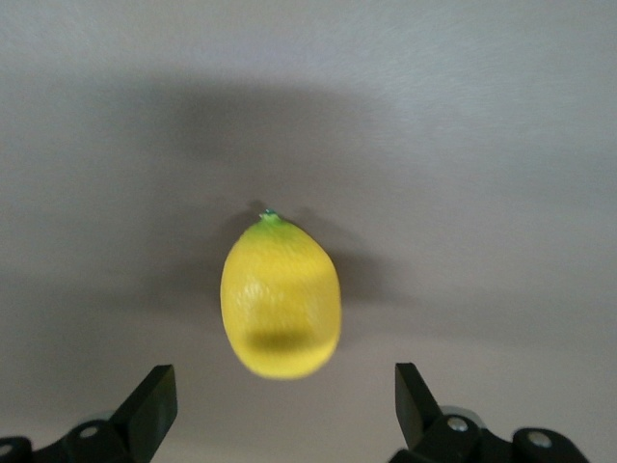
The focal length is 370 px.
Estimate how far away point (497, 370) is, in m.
0.256
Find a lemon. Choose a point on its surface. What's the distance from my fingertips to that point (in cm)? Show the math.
Where the fingertips would meet: at (286, 368), depth ≈ 16.4 cm
Lemon: at (280, 282), depth ≈ 19.8 cm
Forward = object depth - fingertip depth = 19.8 - 16.4 = 3.4 cm
Right of the fingertips ≈ -0.6 cm
Down from the fingertips ≈ -3.4 cm
Total distance = √(forward² + right² + down²) = √(3.4² + (-0.6)² + (-3.4)²) = 4.8 cm
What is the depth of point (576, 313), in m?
0.238
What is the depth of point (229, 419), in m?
0.284
